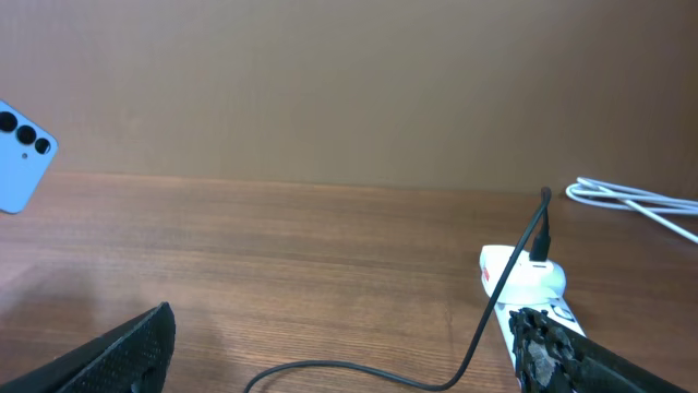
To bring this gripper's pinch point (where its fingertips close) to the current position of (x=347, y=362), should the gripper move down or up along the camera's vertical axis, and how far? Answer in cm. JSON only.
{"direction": "down", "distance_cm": 10.8}

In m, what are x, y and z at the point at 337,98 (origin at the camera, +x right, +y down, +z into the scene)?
(-0.013, -0.159, 0.584)

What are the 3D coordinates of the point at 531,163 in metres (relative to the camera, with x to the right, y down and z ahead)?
(0.317, -0.055, 0.600)

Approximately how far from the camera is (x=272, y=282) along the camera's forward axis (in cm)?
39.8

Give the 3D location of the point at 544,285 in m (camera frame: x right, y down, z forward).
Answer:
(0.184, 0.083, 0.325)

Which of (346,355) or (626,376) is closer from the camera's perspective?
(626,376)

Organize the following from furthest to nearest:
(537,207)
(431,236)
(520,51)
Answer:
1. (537,207)
2. (520,51)
3. (431,236)

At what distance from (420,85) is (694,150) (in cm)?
45.4

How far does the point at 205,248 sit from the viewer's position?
45.9 centimetres

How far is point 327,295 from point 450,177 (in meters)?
0.347

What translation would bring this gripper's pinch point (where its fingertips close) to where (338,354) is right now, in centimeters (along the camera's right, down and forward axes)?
(-0.6, 10.5, 21.6)

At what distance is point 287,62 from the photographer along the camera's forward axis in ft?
1.858

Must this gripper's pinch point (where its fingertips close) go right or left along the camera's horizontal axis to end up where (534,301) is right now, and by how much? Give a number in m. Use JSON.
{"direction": "right", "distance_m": 0.176}

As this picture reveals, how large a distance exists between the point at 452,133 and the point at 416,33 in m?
0.169

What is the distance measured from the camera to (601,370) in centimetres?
6.4

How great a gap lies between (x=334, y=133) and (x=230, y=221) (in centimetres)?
22.6

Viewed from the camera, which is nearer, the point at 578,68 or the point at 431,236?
the point at 431,236

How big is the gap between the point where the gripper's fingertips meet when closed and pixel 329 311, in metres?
0.276

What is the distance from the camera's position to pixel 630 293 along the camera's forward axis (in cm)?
39.0

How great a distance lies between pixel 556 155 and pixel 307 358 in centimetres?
52.5

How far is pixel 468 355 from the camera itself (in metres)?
0.311

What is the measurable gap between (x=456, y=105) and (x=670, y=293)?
36.1 centimetres

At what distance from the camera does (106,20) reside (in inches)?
22.26

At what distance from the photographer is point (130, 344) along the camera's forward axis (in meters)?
0.075

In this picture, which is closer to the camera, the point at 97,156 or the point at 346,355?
the point at 346,355

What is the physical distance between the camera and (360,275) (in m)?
0.410

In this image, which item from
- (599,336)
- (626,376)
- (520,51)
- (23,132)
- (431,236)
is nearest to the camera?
(626,376)
